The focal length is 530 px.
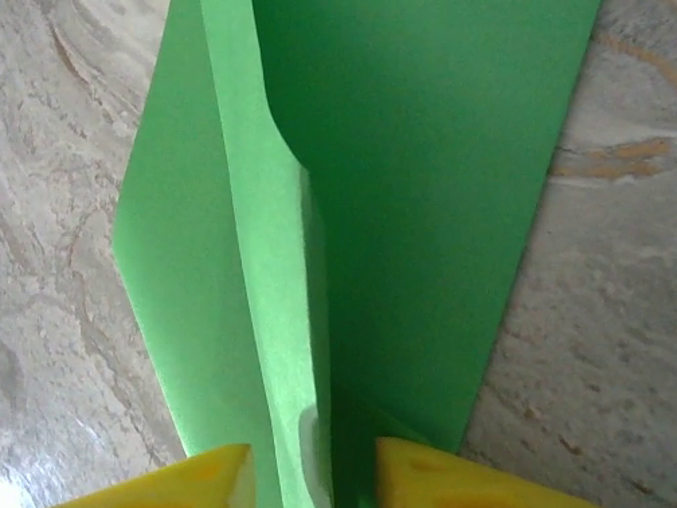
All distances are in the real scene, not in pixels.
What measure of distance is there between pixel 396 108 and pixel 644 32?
3.9cm

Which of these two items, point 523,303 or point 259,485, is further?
point 259,485

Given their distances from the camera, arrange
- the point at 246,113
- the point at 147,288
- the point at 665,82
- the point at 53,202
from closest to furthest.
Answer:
the point at 665,82 → the point at 246,113 → the point at 147,288 → the point at 53,202

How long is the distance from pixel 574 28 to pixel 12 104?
0.514 feet

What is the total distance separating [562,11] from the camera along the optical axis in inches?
3.35

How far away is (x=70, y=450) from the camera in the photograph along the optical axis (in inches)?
5.83

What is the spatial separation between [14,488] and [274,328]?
0.131m

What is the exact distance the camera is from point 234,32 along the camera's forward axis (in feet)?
0.360

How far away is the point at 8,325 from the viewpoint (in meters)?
0.162

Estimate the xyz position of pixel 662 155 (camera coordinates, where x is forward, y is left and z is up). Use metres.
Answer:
(0.080, -0.048, 0.015)

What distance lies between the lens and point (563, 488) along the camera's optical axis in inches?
3.44

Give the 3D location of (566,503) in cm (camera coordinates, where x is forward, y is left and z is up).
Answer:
(6.8, -2.9, -3.2)

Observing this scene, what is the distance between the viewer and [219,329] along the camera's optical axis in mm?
118

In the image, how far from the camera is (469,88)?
0.297 feet

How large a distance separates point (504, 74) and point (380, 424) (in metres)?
0.065

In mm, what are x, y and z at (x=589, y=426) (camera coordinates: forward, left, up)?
(86, -40, -28)

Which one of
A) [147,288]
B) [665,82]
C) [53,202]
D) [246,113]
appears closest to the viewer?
[665,82]

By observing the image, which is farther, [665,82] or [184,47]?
[184,47]

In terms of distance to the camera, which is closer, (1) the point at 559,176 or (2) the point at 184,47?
(1) the point at 559,176

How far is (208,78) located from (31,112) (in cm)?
7.2

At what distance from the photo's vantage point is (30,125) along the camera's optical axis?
0.503 ft

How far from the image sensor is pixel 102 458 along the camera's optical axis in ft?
0.464

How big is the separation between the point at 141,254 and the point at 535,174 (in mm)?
93
